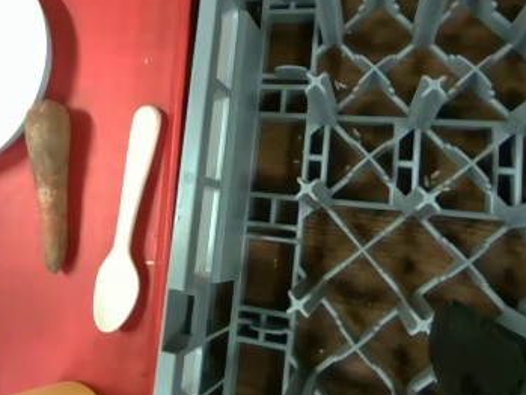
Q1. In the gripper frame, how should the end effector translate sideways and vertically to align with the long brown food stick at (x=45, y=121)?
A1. Aligning the claw with the long brown food stick at (x=45, y=121) in the gripper's frame takes 11.2 cm left and 6.2 cm down.

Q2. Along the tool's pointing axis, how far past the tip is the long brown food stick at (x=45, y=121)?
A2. The long brown food stick at (x=45, y=121) is 25.7 cm ahead.

